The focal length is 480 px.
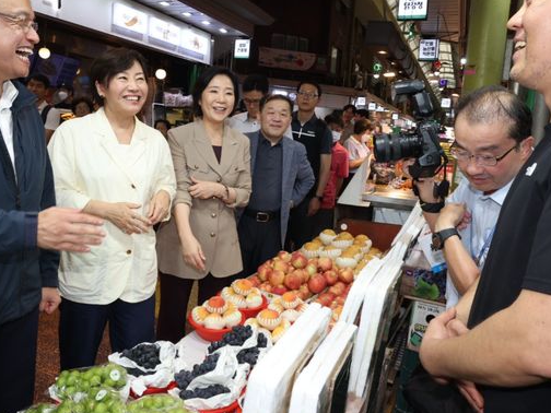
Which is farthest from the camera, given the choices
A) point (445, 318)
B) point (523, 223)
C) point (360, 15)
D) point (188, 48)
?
point (360, 15)

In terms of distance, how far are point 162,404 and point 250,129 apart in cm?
358

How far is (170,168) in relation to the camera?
248 centimetres

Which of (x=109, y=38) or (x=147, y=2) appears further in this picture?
(x=109, y=38)

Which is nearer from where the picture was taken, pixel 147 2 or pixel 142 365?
pixel 142 365

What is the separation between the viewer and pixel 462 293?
1.75 meters

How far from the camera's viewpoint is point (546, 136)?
106 cm

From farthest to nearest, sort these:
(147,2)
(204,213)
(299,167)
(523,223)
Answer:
1. (147,2)
2. (299,167)
3. (204,213)
4. (523,223)

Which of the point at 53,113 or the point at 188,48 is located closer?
the point at 53,113

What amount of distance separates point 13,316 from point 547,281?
64.5 inches

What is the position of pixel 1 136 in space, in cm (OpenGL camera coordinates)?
(-92, 24, -160)

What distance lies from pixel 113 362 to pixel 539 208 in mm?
1444

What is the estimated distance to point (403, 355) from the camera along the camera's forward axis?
2.54 m

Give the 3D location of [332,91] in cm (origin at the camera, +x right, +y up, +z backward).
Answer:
(225, 452, -1875)

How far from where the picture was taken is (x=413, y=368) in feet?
7.65

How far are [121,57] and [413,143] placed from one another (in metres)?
1.45

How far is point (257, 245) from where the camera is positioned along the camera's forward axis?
3.42m

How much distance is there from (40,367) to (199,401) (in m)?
2.20

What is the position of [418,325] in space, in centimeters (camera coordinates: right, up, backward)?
(71, -59, -240)

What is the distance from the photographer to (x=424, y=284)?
7.96 ft

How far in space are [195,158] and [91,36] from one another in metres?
7.34

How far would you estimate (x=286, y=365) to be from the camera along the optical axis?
904mm

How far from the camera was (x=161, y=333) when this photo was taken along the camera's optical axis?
9.34 feet
